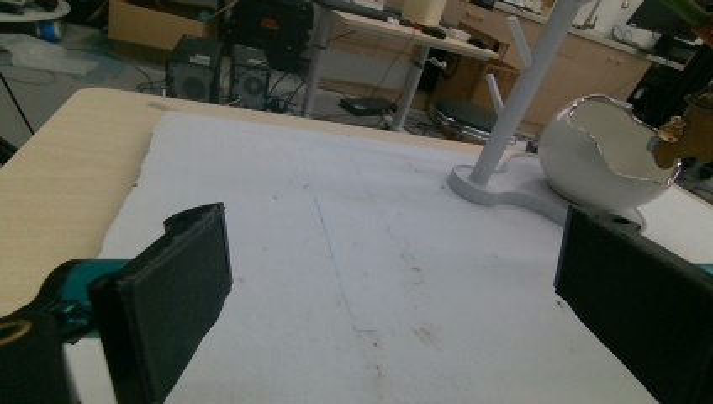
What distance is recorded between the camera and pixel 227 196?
0.270 meters

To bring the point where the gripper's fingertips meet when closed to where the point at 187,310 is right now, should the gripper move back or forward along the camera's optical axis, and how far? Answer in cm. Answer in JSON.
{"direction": "back", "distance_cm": 4.0}

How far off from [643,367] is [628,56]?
12.027 ft

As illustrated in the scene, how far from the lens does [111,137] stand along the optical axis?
12.87 inches

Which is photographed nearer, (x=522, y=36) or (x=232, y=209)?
(x=232, y=209)

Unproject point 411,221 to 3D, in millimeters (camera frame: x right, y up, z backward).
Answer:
(47, -18, -309)

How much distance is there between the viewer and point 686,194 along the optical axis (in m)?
0.616

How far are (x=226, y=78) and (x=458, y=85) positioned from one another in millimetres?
1444

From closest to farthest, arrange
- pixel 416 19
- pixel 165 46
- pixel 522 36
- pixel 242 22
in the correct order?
pixel 522 36, pixel 416 19, pixel 165 46, pixel 242 22

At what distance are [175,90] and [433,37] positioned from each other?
3.311ft

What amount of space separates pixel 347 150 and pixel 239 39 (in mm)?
2410

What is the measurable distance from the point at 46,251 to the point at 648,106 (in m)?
4.027

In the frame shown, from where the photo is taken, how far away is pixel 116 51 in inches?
85.82

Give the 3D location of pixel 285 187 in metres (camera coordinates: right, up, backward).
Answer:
(-0.058, 0.010, -0.299)

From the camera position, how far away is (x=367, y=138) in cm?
43.0

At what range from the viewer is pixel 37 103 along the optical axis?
1.487 m

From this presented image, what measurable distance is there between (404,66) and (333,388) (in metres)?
1.994

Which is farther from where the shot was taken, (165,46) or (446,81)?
(446,81)

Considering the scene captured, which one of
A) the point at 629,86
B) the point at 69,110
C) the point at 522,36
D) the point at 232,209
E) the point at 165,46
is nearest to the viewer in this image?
the point at 232,209

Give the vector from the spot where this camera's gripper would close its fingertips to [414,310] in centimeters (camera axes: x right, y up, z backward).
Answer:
(2.6, -6.2, -11.3)

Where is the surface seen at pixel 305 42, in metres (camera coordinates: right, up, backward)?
(-0.347, 1.088, -2.514)

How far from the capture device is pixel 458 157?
0.460 meters

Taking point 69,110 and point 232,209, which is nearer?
point 232,209

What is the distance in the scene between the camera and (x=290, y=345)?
0.183 m

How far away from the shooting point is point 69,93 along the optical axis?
162.4cm

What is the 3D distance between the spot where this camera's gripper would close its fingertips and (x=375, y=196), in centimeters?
21.5

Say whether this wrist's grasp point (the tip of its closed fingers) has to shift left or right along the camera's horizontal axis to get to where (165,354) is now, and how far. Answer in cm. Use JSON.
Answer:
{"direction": "left", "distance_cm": 4.5}
